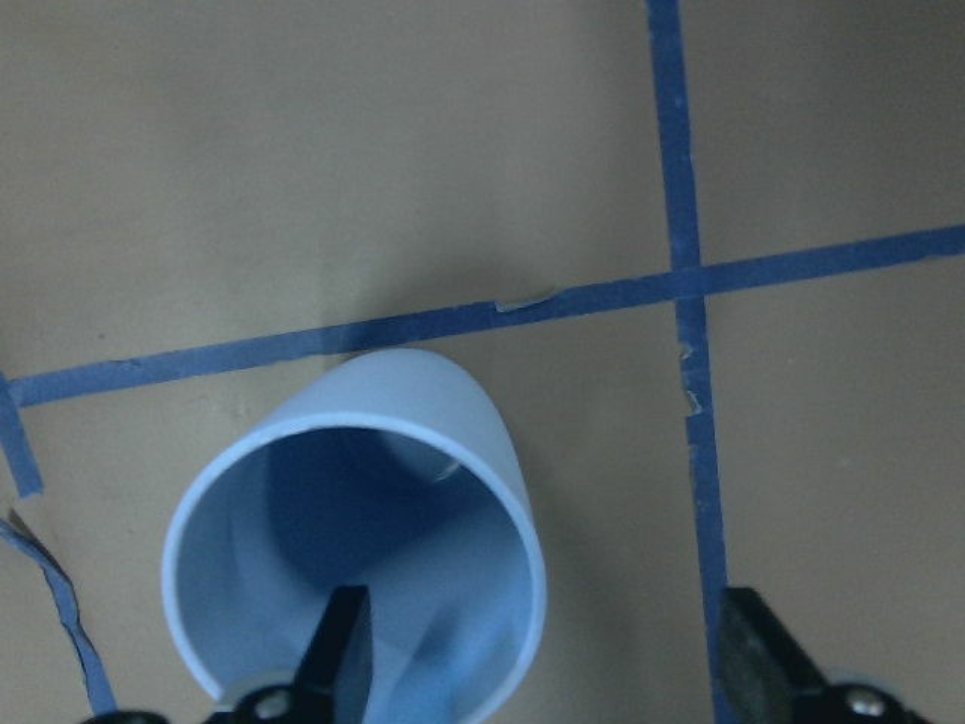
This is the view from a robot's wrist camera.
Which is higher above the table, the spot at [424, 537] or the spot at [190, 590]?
The spot at [190, 590].
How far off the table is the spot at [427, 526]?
Around 18 mm.
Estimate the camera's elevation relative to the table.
Around 232 mm.
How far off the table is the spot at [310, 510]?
Around 35 mm.
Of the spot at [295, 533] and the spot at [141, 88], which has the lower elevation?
The spot at [141, 88].
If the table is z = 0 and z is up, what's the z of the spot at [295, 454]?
Around 31 mm.
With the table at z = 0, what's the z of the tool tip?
Around 92 mm.
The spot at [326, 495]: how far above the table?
Around 25 mm.
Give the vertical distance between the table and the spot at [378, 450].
Around 0 mm.
